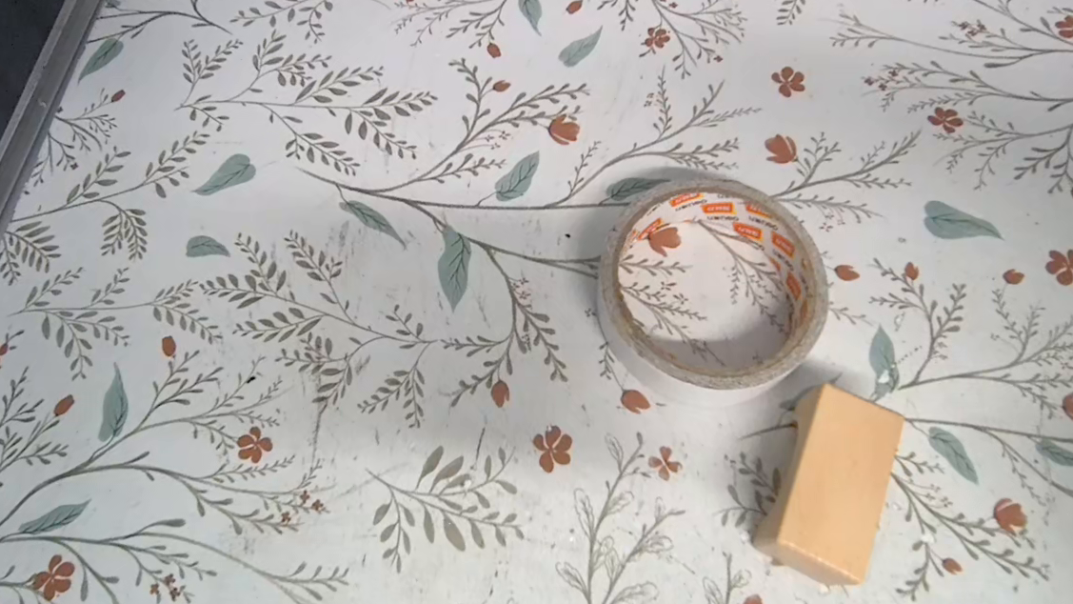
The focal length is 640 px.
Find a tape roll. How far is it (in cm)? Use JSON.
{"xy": [714, 298], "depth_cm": 28.7}
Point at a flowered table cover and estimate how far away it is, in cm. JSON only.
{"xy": [288, 421], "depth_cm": 28.0}
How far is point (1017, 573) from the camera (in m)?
0.238
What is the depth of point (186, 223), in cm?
32.3
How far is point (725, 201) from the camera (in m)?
0.284
